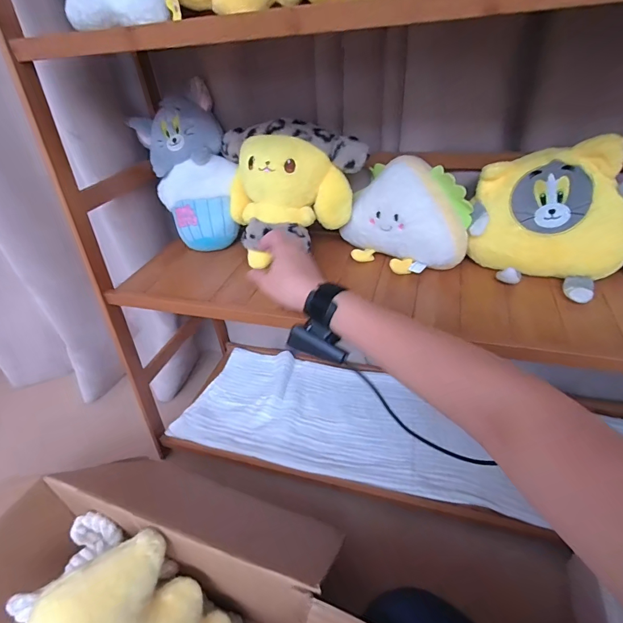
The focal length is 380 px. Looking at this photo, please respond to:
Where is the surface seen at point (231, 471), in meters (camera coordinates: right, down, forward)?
(-0.161, 0.323, 0.772)

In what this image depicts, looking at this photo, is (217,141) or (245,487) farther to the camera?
(245,487)

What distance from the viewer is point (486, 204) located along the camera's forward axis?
0.551 metres

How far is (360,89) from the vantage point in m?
0.593

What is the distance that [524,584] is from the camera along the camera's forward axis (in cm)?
62.2

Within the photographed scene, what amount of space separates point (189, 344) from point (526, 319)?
2.615 ft

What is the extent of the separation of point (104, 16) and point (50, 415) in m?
0.955

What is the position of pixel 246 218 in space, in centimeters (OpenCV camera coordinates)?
(-10.9, -15.7, 64.8)

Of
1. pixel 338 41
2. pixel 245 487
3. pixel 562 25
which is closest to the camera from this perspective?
pixel 562 25

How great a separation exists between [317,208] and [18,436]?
0.926 m

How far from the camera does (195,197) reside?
66.0 cm

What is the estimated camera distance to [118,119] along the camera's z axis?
660mm

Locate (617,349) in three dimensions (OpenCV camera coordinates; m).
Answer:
(0.351, 0.044, 0.440)

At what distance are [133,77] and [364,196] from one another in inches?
18.17

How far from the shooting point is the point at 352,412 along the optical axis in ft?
2.729

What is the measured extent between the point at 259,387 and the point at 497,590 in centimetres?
58.3

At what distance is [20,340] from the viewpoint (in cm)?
100.1

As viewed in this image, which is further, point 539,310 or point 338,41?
point 338,41

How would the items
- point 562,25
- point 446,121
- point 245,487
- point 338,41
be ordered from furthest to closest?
1. point 245,487
2. point 446,121
3. point 338,41
4. point 562,25

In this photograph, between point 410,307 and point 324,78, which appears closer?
point 410,307

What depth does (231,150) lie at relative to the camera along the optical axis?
648 millimetres

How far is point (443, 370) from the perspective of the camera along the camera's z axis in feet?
1.102

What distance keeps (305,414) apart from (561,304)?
1.734ft
